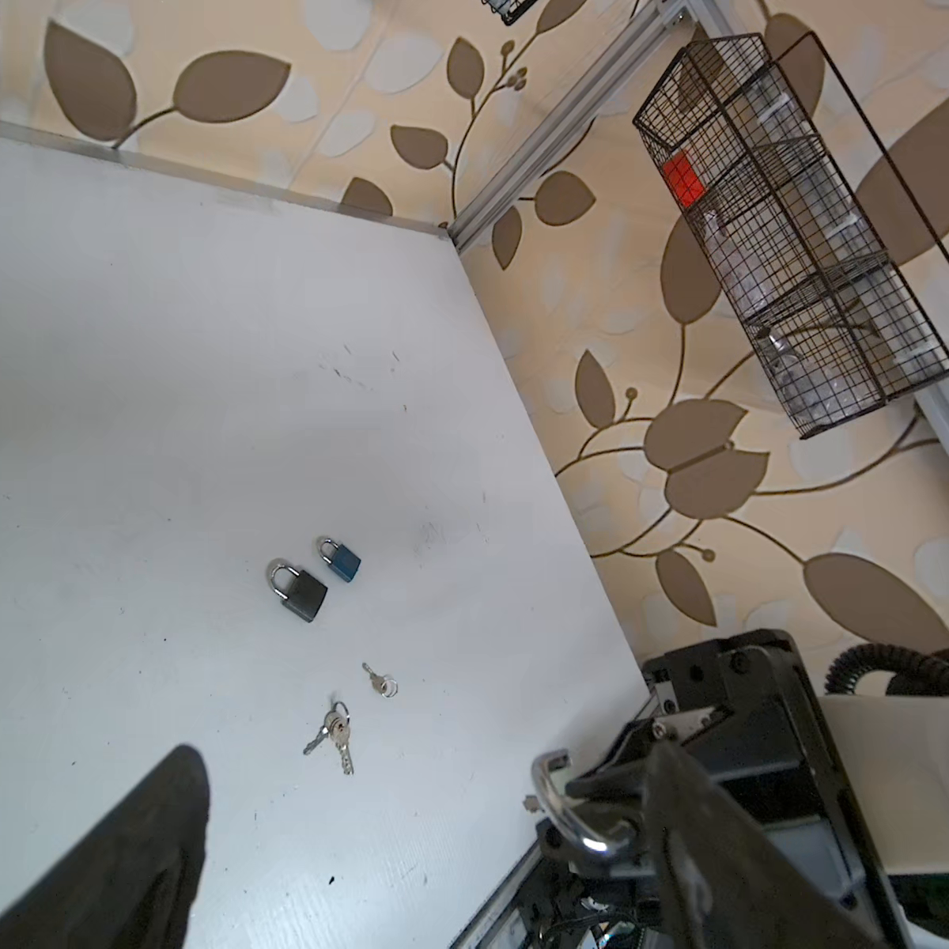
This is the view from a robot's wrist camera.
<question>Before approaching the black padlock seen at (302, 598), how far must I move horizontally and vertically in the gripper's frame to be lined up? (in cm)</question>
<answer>In the gripper's frame, pointing the fingers straight at the black padlock seen at (302, 598) calls for a shift of 10.3 cm to the left and 19.8 cm down.</answer>
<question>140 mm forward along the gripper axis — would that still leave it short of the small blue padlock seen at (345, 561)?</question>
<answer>Yep</answer>
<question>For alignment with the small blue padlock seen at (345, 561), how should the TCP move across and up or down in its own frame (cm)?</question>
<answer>Shift 7.3 cm to the left and 19.6 cm down.</answer>
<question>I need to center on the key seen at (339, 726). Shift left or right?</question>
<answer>Left, judging by the image.</answer>
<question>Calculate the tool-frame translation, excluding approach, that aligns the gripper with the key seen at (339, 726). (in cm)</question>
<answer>The sideways and vertical offset from the gripper's axis to the key seen at (339, 726) is 7.0 cm to the left and 27.6 cm down.</answer>
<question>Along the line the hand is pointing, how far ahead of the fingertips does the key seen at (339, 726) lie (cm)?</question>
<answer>Around 23.8 cm to go.</answer>
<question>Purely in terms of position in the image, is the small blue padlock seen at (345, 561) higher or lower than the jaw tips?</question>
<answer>The small blue padlock seen at (345, 561) is higher in the image.</answer>
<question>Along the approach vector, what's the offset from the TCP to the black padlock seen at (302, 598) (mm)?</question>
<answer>About 293 mm, forward only.</answer>
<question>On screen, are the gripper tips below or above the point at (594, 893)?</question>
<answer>The gripper tips appear above the point at (594, 893) in the picture.</answer>
